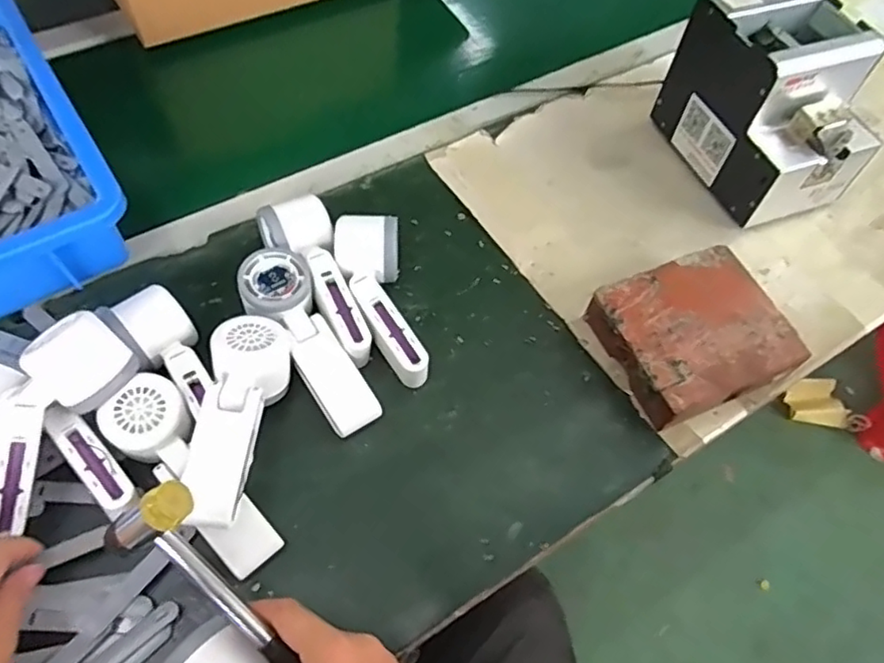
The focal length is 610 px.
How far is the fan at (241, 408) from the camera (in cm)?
46.0
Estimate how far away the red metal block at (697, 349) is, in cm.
54.0
